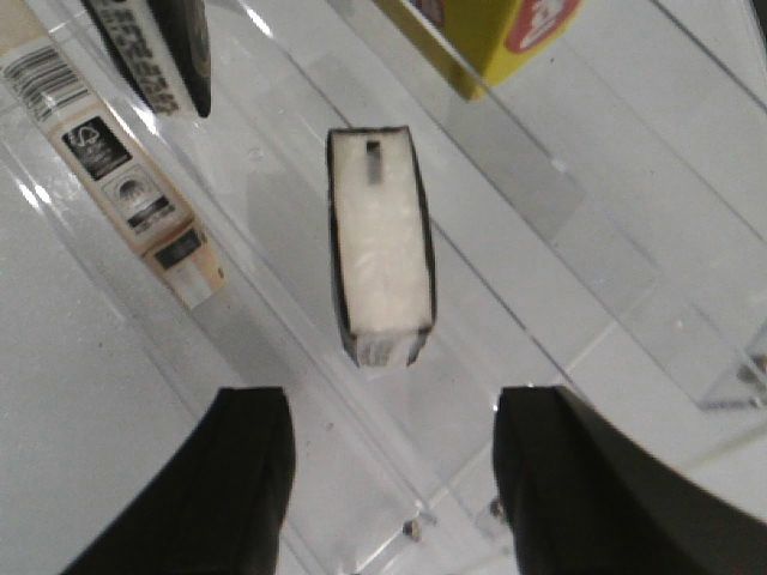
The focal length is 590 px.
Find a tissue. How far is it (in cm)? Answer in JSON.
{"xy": [381, 247], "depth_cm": 15.1}
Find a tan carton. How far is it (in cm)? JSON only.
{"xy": [114, 156], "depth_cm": 21.3}
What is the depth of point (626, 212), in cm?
33.7
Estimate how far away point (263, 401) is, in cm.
10.7
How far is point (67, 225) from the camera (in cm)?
29.2
